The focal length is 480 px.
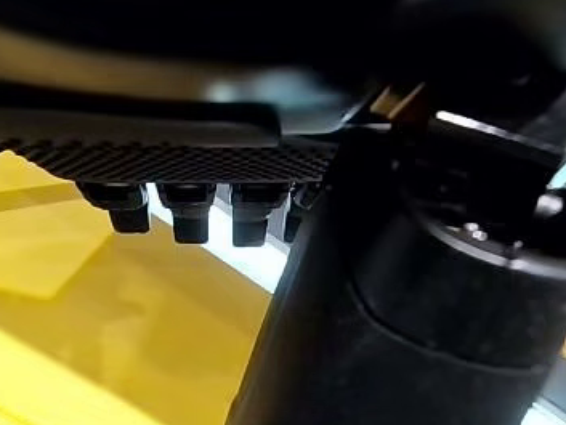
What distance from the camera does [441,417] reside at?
0.061 m

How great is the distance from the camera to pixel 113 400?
0.478 metres

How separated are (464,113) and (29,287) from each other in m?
0.572

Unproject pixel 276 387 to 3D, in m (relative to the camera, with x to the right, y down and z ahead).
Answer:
(-0.001, 0.025, 0.068)

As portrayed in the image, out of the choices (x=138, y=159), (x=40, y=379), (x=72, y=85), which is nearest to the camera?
(x=72, y=85)

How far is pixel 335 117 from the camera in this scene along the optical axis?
0.210 ft

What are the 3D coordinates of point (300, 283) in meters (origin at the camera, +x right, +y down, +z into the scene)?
(0.002, 0.010, 0.068)

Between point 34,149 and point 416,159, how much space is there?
5.5 centimetres

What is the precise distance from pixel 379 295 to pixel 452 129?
21mm

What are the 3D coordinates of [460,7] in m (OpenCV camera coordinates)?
(0.017, -0.019, 0.051)

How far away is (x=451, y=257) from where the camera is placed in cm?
5.4

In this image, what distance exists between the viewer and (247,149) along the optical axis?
0.077 metres

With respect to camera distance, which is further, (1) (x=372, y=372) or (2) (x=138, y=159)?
(2) (x=138, y=159)

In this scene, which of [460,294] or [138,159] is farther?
[138,159]

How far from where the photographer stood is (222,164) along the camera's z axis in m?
0.085

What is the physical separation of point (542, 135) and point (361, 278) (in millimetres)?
26

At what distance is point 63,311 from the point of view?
0.528 meters

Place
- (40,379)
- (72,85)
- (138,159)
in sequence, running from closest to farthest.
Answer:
(72,85) < (138,159) < (40,379)

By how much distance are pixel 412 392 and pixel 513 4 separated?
0.142ft

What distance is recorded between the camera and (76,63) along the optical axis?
2.02 inches

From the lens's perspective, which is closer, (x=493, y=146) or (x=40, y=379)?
(x=493, y=146)

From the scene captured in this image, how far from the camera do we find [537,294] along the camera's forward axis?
0.056 meters
